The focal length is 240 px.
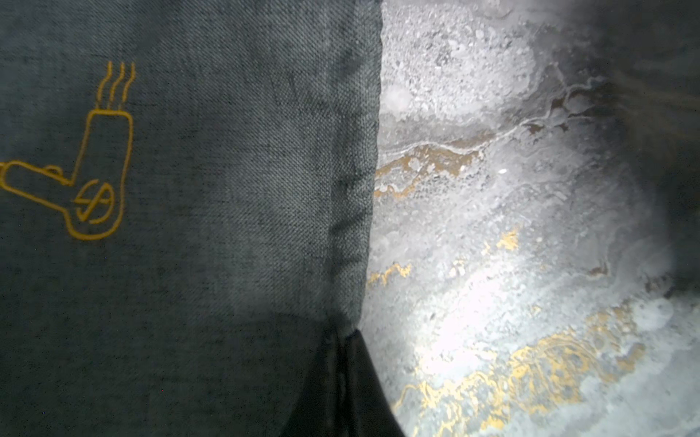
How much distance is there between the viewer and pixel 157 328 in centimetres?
10.1

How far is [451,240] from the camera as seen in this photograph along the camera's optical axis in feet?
0.336

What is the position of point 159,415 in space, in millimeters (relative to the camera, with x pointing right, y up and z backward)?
(-75, -79, -99)

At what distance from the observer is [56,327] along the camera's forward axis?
9.9cm

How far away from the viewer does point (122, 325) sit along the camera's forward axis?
0.101 m

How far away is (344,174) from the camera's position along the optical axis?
10.3 cm

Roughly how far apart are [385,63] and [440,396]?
133mm

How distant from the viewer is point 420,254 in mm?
102

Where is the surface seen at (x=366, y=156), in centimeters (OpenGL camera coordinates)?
(0.9, 2.0, -10.3)

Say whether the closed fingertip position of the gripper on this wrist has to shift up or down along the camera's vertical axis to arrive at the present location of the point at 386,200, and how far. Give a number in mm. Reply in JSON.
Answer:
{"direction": "up", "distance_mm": 53}

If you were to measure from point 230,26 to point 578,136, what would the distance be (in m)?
0.152

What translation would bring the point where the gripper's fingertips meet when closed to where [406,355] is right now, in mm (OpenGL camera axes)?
(25, -7, -4)

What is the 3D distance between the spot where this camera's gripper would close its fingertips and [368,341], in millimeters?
11

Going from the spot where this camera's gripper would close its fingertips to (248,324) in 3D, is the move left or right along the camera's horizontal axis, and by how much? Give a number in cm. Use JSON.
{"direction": "left", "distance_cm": 4.0}

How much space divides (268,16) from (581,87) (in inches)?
5.36

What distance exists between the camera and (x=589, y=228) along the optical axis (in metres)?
0.103

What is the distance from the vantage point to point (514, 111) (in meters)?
0.106

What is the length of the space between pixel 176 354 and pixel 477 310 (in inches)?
4.91

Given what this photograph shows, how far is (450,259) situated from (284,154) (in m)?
0.080

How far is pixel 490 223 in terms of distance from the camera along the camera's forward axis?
0.338 ft

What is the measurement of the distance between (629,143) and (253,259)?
0.167 metres

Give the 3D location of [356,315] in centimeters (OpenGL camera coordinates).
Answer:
(0.4, -4.1, -9.8)
